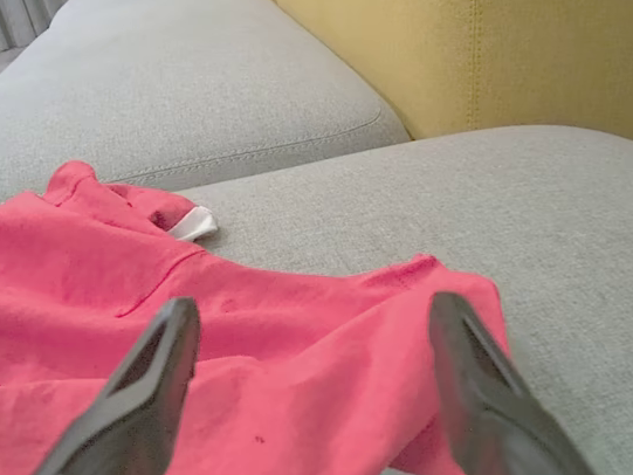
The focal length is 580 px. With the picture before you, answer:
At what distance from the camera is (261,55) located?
757 mm

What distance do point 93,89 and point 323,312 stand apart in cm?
56.9

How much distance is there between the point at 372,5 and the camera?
690mm

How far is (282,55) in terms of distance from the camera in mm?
759

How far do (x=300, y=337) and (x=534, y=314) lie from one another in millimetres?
98

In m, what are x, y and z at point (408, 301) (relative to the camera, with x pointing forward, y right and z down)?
(0.209, 0.033, 0.023)

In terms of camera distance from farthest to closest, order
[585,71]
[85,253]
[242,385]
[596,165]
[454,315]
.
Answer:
1. [585,71]
2. [596,165]
3. [85,253]
4. [242,385]
5. [454,315]

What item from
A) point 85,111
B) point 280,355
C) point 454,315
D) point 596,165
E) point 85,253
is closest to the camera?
point 454,315

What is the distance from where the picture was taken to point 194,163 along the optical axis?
558 millimetres

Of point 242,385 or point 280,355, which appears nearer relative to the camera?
point 242,385

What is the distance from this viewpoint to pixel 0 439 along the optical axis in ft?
0.553

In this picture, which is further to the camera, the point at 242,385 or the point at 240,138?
the point at 240,138

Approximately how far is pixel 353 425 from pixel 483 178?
0.237 m

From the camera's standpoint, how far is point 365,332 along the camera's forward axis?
0.654 feet

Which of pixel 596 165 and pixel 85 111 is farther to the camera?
pixel 85 111

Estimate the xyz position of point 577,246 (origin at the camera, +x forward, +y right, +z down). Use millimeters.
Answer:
(281, 126, 4)

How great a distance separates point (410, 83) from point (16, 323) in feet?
1.632

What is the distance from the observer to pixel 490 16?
0.514 m

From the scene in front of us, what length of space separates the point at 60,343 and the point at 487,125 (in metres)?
0.458

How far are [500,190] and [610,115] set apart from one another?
0.295 m

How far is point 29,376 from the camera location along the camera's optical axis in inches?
8.45

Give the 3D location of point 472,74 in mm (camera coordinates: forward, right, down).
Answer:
(545, 144, -151)

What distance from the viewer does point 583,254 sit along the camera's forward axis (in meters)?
0.275
